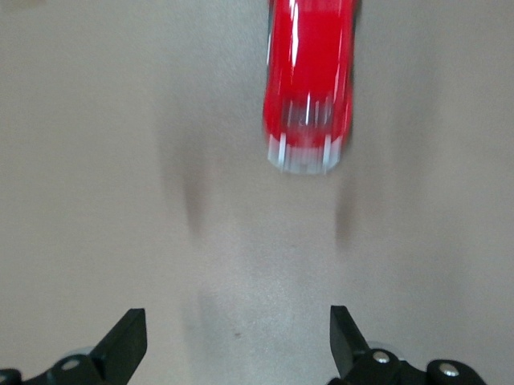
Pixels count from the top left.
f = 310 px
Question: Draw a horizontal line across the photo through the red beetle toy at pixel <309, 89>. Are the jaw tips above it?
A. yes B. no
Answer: B.

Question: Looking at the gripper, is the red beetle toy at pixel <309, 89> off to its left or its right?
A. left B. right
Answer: B.

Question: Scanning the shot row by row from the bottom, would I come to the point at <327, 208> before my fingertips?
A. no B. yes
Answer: A.

